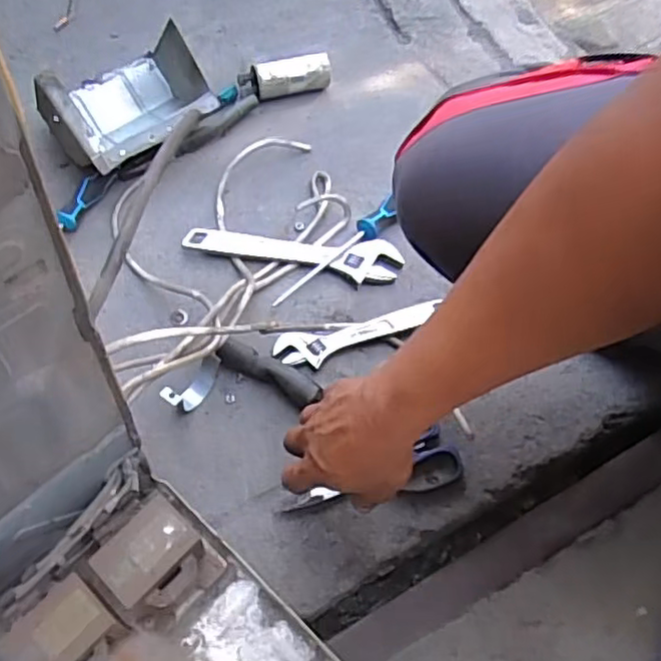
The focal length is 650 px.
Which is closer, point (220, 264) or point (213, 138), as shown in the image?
point (220, 264)

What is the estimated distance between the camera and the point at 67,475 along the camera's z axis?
1.528ft

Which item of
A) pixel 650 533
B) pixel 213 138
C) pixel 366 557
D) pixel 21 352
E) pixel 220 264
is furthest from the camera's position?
pixel 213 138

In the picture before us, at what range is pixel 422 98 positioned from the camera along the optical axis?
2.983 ft

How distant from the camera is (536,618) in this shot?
24.28 inches

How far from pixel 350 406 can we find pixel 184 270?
0.353 metres

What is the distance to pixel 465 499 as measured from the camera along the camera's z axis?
0.635 m

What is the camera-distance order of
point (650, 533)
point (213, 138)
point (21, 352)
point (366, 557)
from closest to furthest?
1. point (21, 352)
2. point (366, 557)
3. point (650, 533)
4. point (213, 138)

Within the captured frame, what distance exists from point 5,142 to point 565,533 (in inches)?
23.19

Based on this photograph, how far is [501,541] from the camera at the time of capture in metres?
0.643

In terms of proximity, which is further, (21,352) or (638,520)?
(638,520)

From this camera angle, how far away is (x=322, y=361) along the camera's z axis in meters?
0.688

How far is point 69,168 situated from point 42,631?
55.7 cm

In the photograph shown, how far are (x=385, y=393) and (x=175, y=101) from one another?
2.025 feet

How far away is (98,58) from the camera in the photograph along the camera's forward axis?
885mm

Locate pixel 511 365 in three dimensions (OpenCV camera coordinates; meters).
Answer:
(0.098, 0.019, 0.382)

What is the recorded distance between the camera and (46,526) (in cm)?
48.4

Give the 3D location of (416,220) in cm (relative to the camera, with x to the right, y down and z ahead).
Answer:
(5.5, -7.4, 45.4)

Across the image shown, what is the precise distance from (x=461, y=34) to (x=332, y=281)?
1.611ft

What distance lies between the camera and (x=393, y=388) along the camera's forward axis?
0.413 metres

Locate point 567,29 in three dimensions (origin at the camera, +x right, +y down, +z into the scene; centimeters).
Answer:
(38.8, -50.6, 116.4)

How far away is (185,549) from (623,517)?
42.1 cm

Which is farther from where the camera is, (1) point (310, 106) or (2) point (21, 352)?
(1) point (310, 106)
